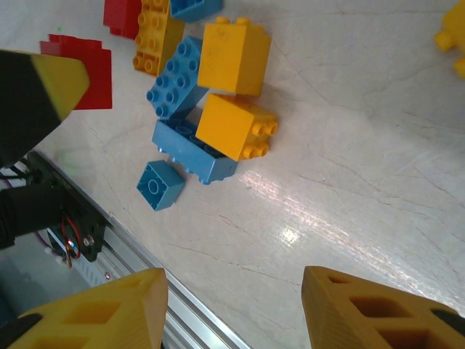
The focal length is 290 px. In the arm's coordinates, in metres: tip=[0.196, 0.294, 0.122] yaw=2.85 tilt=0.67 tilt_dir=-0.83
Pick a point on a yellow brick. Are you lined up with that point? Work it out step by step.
Yellow brick: at (235, 49)
Where the gripper would land if lowered straight down: (330, 209)
Error right in the image ~ -0.050 m
Error up in the image ~ 0.099 m
Image right, in the arm's axes = (cos(yaw), sin(yaw)) = (cos(2.85), sin(2.85)) = (-0.958, 0.287)
Image up, in the arm's axes = (-sin(yaw), cos(yaw)) = (-0.287, -0.958)
Move = error right * image right + error up * image up = -0.050 * (-0.958, 0.287) + 0.099 * (-0.287, -0.958) = (0.019, -0.109) m
New position = tip + move = (0.196, 0.294) + (0.019, -0.109) = (0.215, 0.185) m
Length of the move = sqrt(0.019**2 + (-0.109)**2) = 0.111 m
Lined up (within 0.02 m)? 0.111 >= 0.02, so no
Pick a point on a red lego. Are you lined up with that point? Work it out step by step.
Red lego: at (120, 12)
Where the gripper would land if lowered straight down: (330, 209)
Error right in the image ~ -0.158 m
Error up in the image ~ 0.146 m
Image right, in the arm's axes = (cos(yaw), sin(yaw)) = (cos(2.85), sin(2.85)) = (-0.958, 0.287)
Image up, in the arm's axes = (-sin(yaw), cos(yaw)) = (-0.287, -0.958)
Move = error right * image right + error up * image up = -0.158 * (-0.958, 0.287) + 0.146 * (-0.287, -0.958) = (0.109, -0.185) m
New position = tip + move = (0.196, 0.294) + (0.109, -0.185) = (0.305, 0.109) m
Length of the move = sqrt(0.109**2 + (-0.185)**2) = 0.215 m
Lined up (within 0.02 m)? 0.215 >= 0.02, so no
